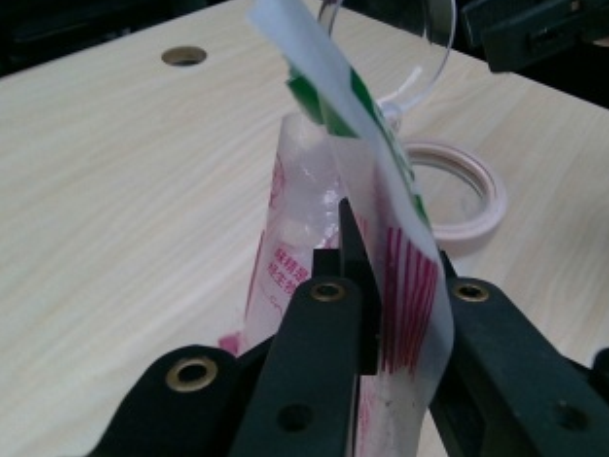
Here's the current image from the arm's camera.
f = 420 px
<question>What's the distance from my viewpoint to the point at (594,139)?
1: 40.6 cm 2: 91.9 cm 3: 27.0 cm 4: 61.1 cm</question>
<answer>1</answer>
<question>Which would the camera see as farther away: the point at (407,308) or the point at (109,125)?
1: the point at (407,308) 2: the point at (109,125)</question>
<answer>2</answer>
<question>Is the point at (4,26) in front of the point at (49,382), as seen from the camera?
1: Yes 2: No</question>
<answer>2</answer>
